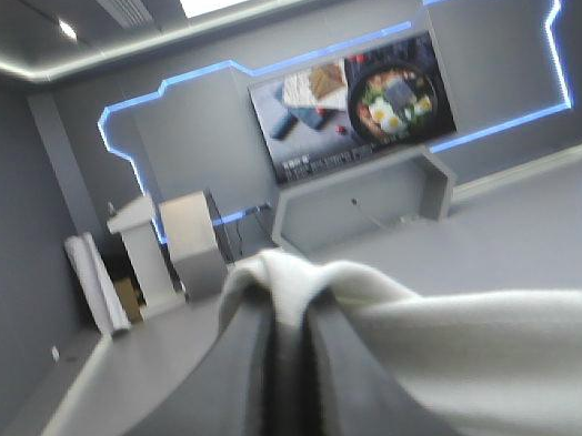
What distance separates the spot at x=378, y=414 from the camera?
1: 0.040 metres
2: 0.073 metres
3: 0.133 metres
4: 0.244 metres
2
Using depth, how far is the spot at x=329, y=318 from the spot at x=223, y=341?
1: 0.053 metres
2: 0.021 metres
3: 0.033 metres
2
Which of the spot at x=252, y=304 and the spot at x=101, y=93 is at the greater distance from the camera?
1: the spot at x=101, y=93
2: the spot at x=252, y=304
1
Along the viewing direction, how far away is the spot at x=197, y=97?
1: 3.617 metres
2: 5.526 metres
2
